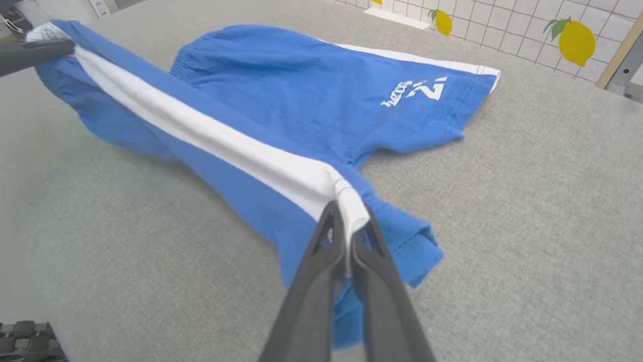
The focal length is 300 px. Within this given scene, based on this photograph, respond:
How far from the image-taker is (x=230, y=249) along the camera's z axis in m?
0.220

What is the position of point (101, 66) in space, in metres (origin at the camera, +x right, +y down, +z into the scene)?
(-0.155, -0.081, 0.218)

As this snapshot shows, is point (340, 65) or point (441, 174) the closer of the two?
point (441, 174)

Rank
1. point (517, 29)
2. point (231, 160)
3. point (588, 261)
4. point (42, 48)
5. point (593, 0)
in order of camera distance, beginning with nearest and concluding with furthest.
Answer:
point (231, 160) → point (588, 261) → point (42, 48) → point (593, 0) → point (517, 29)

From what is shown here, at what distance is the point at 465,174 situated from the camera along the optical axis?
233 mm

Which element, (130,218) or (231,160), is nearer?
(231,160)

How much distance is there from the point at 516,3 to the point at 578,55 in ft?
0.628

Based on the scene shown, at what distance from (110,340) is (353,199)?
20.1 cm

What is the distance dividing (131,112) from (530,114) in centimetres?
33.4

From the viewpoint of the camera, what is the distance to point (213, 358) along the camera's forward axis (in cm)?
18.3

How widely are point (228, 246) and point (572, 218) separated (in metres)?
0.243

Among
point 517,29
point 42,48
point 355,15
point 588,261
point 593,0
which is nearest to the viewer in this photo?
point 588,261

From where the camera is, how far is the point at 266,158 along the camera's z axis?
0.144 meters

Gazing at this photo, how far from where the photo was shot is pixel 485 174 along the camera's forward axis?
0.232 m

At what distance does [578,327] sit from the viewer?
161 millimetres

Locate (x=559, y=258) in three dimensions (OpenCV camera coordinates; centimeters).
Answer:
(15.2, 5.0, 18.5)

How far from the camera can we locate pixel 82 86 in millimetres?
238

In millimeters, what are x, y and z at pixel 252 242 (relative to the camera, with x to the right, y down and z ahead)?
(-49, 44, 220)

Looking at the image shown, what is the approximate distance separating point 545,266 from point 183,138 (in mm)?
235

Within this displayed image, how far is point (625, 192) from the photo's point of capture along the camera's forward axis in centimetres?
21.2

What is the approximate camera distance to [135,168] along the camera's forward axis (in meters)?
0.281

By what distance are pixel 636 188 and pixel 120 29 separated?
65.8cm

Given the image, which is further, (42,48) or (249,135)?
(42,48)
